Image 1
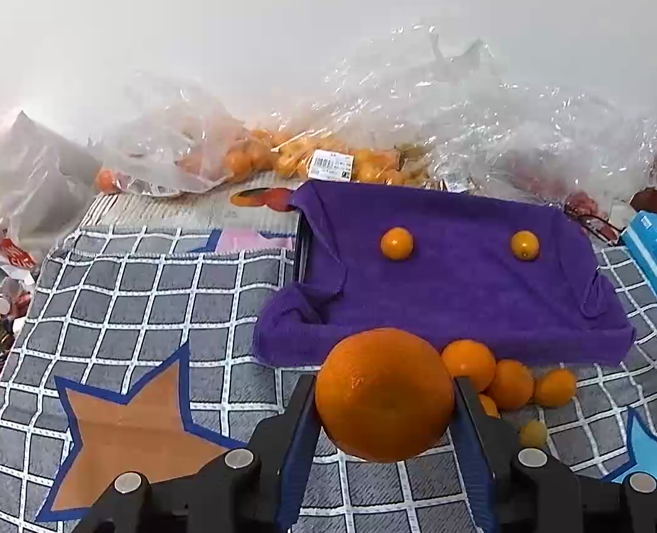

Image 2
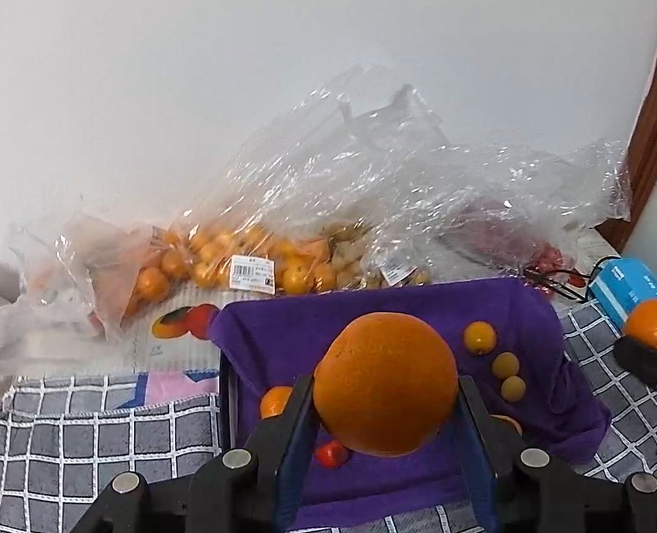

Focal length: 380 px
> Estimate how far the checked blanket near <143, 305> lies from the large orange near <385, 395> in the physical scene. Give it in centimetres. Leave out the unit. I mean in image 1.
30.0
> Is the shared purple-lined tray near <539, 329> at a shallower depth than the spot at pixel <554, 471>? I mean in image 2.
Nope.
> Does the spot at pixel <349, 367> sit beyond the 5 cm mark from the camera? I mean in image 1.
Yep.
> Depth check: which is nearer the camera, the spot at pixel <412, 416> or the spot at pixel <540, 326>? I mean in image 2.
spot at pixel <412, 416>
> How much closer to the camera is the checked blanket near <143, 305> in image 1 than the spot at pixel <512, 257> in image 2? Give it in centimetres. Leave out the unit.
8.4
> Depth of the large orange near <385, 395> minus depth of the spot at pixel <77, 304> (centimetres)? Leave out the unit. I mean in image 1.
-22.0
